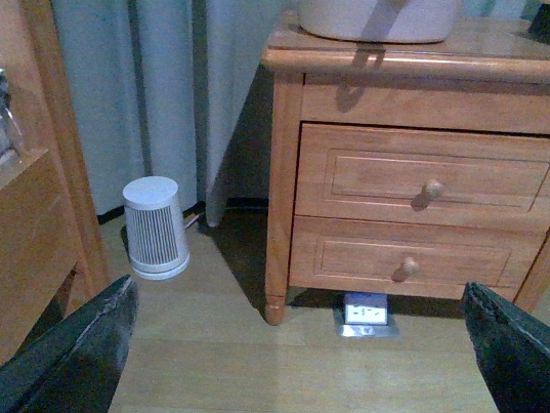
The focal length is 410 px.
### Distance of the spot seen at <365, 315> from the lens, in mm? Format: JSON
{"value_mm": 739}

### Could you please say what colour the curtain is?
Blue

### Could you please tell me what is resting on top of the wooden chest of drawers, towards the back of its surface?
A large white rounded object

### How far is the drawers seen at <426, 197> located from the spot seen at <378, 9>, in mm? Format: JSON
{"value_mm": 259}

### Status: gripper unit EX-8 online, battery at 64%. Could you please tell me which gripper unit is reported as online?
EX-8

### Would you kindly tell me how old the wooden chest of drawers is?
I can't tell its age from the photo.

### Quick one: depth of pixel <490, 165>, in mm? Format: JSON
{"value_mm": 559}

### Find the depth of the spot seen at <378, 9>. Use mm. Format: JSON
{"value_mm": 499}

